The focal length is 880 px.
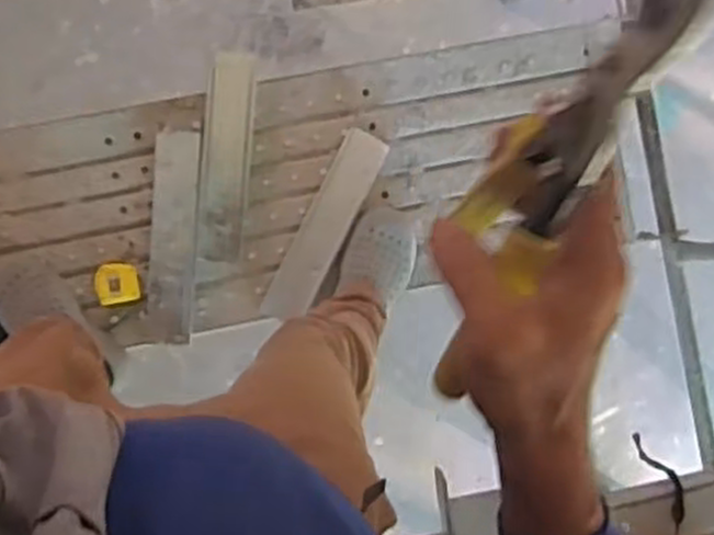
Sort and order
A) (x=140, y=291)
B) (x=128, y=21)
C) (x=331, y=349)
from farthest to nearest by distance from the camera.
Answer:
(x=128, y=21), (x=140, y=291), (x=331, y=349)

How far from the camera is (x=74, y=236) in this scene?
149.2cm

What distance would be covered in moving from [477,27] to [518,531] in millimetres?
1787

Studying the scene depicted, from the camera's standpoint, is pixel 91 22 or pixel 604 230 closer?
pixel 604 230

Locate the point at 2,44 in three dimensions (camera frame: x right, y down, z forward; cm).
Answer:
(-82.1, -51.8, 200.3)

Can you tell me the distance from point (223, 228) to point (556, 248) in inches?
46.68

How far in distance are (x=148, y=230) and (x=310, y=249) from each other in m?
0.281

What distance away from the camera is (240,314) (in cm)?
151.7

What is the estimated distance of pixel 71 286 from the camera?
4.842 feet

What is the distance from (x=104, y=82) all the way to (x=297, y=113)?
702mm

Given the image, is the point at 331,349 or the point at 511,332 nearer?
the point at 511,332

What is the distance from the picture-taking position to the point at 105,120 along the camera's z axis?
150.0cm

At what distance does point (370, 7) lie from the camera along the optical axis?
2.046 metres

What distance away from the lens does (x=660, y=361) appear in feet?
7.369

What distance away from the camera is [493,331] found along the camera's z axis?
386 millimetres

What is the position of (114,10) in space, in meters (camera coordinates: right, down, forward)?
(-0.546, -0.580, 1.961)

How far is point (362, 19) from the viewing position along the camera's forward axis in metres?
2.035

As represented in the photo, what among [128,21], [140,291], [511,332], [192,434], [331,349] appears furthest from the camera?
[128,21]

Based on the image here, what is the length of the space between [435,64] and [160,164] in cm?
51.0

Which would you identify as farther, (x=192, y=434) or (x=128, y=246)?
(x=128, y=246)

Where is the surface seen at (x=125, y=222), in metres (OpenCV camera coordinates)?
(-0.400, -0.079, 1.503)

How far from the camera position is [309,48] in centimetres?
200.4

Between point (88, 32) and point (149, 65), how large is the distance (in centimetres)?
15.8
